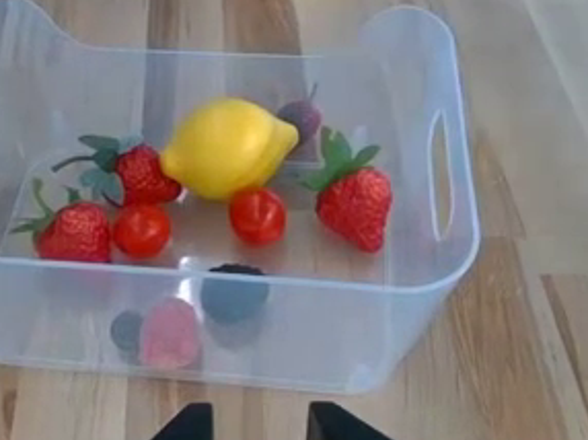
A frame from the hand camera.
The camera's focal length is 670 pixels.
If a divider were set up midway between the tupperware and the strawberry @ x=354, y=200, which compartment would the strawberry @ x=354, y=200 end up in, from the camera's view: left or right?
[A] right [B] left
[A] right
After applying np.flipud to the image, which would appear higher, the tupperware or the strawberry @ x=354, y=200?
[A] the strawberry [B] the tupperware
[A] the strawberry
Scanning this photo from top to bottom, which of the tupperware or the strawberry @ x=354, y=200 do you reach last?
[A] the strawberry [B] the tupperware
[A] the strawberry
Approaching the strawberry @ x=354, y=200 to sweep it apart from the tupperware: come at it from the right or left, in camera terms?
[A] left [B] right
[A] left
